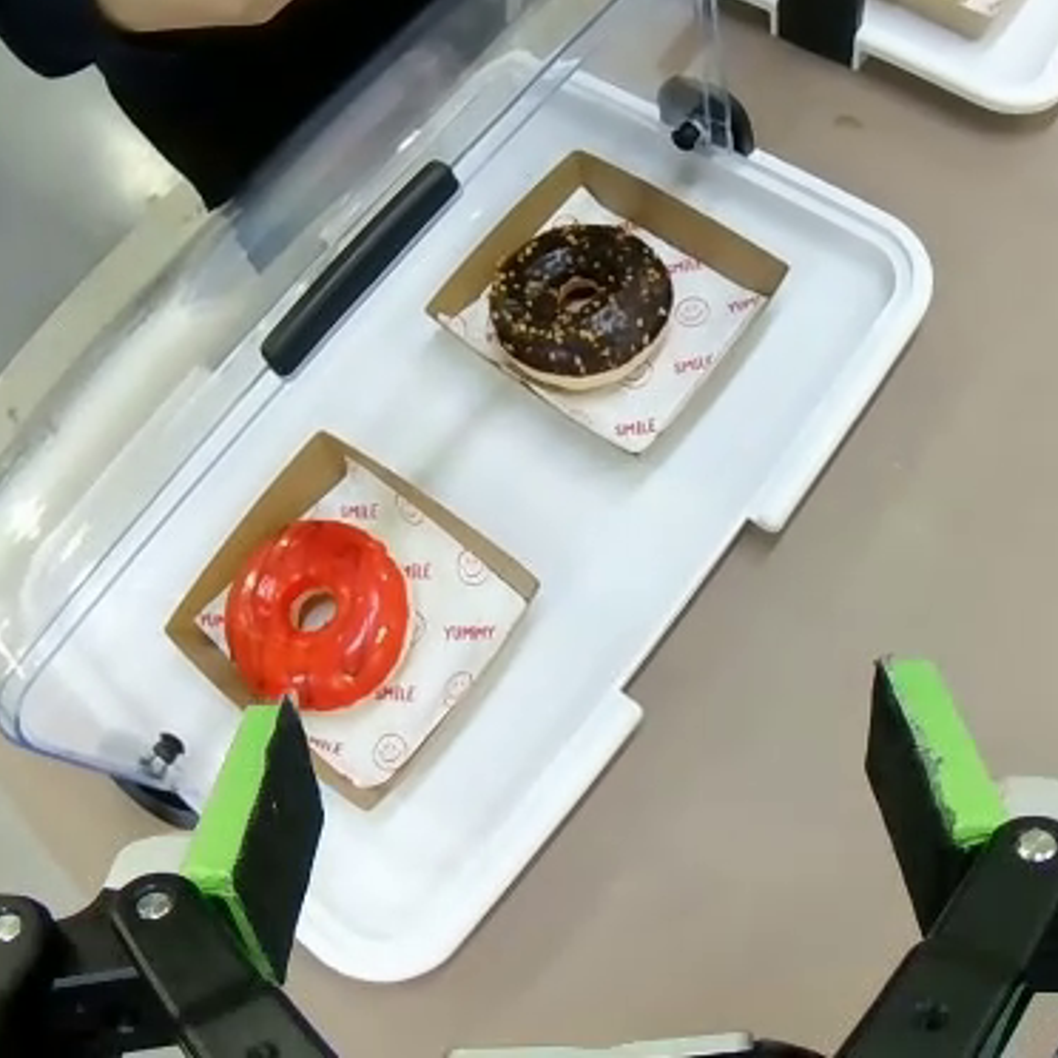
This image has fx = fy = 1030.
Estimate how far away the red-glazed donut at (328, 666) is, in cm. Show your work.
Actual size: about 9.0 cm
Edges: (318, 521), (318, 709)
Apparent size = 709 - 521 = 188 px
Depth = focal length * actual size / apparent size = 1030 * 9.0 / 188 = 49.3 cm
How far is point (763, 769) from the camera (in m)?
0.435
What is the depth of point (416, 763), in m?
0.451
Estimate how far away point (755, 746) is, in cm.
44.1
